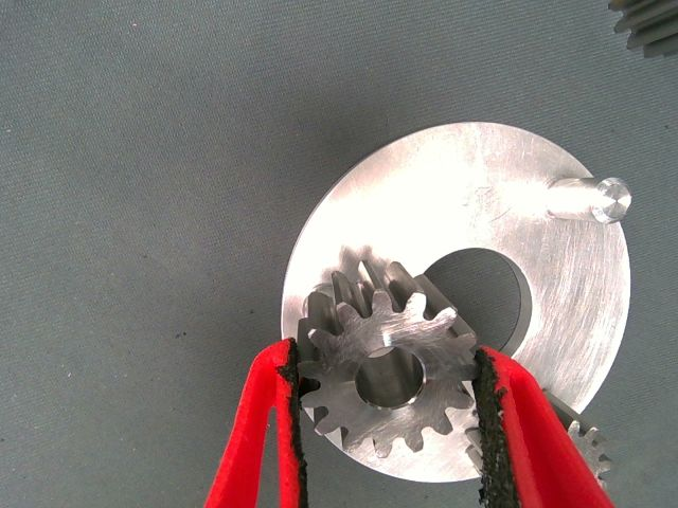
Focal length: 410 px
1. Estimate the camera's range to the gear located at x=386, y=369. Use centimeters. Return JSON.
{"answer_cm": 10.0}
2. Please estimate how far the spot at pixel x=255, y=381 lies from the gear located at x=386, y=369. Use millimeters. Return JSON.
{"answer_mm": 34}
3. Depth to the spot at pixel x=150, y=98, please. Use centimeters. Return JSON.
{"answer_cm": 12.3}
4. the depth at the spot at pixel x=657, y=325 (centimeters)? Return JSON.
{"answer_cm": 17.1}
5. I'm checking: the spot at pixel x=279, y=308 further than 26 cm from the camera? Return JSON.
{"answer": false}
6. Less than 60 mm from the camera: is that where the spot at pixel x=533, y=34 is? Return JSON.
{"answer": false}
